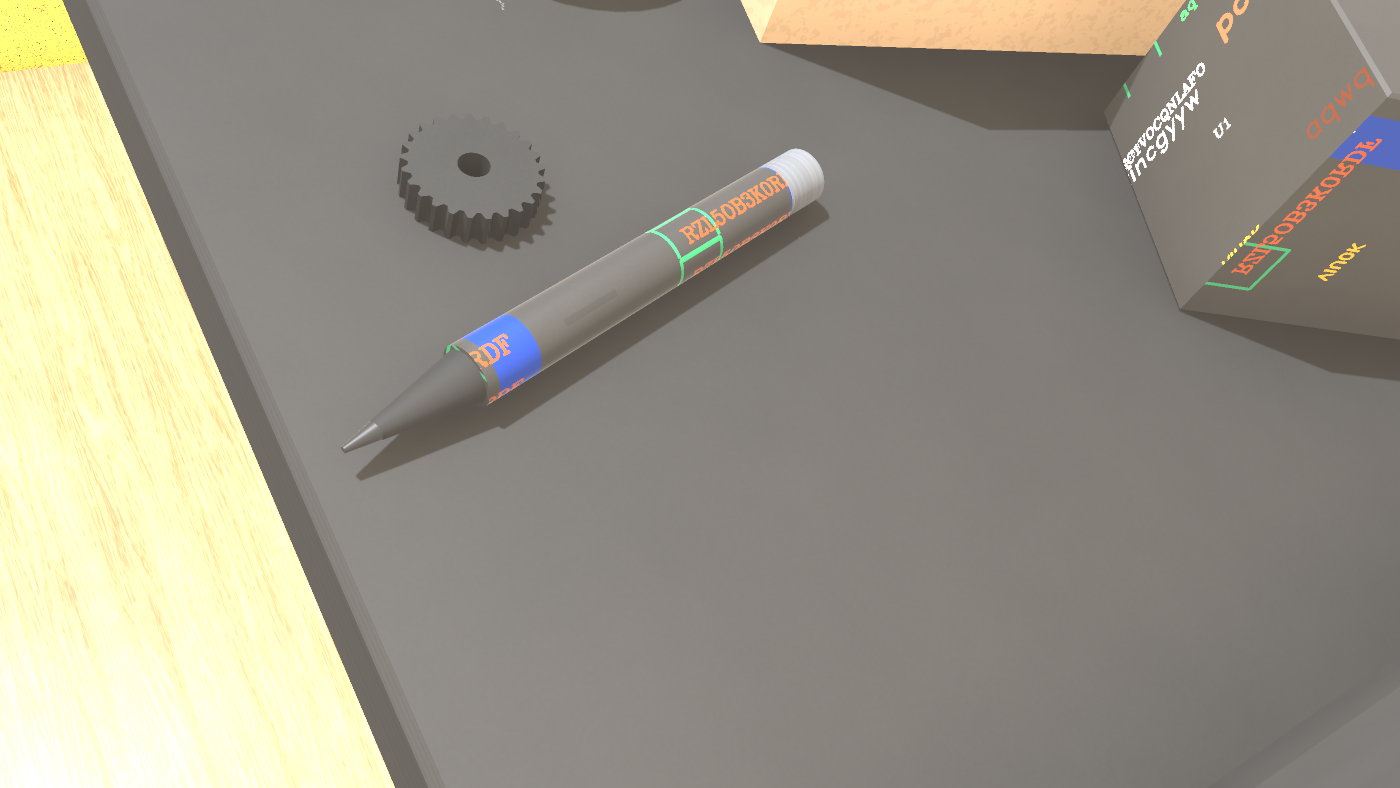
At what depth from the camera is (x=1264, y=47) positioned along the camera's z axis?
0.276 meters

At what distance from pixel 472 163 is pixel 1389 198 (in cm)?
20.6

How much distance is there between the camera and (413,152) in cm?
24.2

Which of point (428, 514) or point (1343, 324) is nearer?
point (428, 514)

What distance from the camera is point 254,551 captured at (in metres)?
0.900

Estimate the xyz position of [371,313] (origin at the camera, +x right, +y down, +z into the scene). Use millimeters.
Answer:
(-64, -16, 226)

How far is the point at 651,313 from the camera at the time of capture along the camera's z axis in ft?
0.809

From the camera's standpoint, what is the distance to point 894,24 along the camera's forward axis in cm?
31.9

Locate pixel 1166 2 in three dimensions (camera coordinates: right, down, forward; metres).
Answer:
(0.137, -0.115, 0.343)

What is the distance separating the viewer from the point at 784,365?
0.249 m

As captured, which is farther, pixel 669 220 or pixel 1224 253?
pixel 1224 253

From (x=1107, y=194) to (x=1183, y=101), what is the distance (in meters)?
0.030

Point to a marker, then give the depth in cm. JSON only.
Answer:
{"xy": [598, 296], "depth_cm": 22.8}

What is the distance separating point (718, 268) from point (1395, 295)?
17.7cm

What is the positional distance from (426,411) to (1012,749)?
12.2cm

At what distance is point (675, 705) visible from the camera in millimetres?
199

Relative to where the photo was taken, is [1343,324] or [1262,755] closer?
[1262,755]

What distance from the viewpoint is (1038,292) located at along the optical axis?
0.285 m
